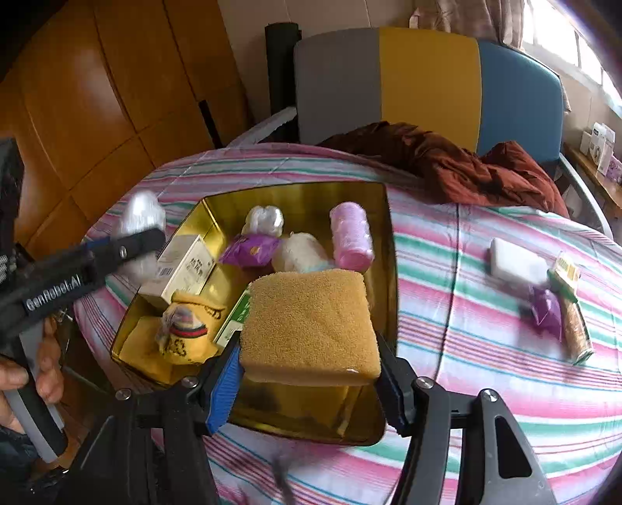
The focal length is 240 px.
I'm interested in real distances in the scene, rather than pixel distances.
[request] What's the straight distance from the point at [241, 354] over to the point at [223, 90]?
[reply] 146.9 cm
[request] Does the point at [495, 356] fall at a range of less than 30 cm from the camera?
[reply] yes
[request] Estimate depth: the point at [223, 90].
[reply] 101.3 cm
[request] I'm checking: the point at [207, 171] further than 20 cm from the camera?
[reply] yes
